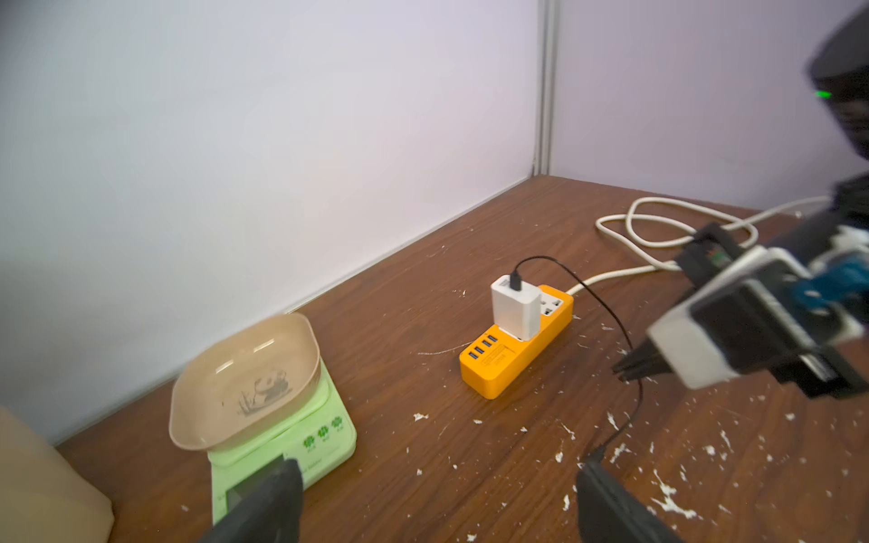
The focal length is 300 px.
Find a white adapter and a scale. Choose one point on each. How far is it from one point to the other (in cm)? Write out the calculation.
White adapter: at (514, 304), depth ≈ 31.7 cm
Scale: at (315, 436), depth ≈ 30.0 cm
Gap in the image plane ≈ 23.3 cm
Depth gap = 31.7 - 30.0 = 1.7 cm
Total distance = √(gap in the image plane² + depth gap²) = √(23.3² + 1.7²) = 23.4 cm
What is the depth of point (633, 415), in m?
0.286
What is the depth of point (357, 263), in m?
0.592
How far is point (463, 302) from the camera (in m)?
0.447
